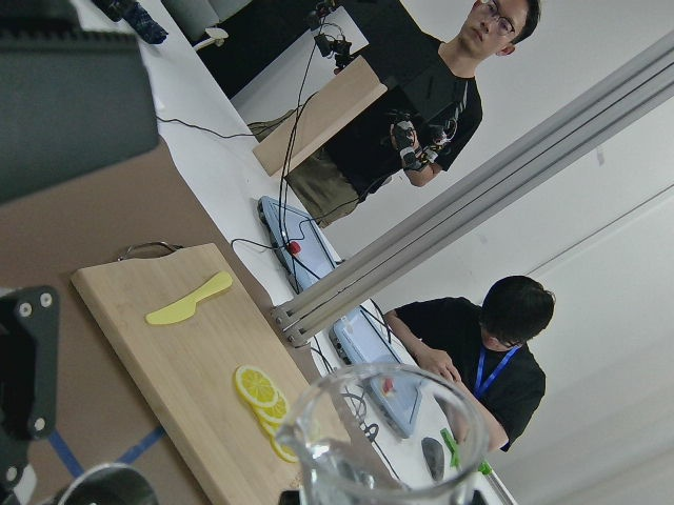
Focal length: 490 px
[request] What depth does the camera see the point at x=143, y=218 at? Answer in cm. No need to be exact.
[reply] 62 centimeters
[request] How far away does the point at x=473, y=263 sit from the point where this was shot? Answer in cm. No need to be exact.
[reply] 253 centimeters
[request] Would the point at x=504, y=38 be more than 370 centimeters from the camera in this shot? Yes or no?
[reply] no
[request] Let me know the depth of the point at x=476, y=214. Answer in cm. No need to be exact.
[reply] 62 centimeters
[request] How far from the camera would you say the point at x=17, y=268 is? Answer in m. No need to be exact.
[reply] 0.43 meters
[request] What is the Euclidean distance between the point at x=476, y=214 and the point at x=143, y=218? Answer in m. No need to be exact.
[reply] 0.42 meters
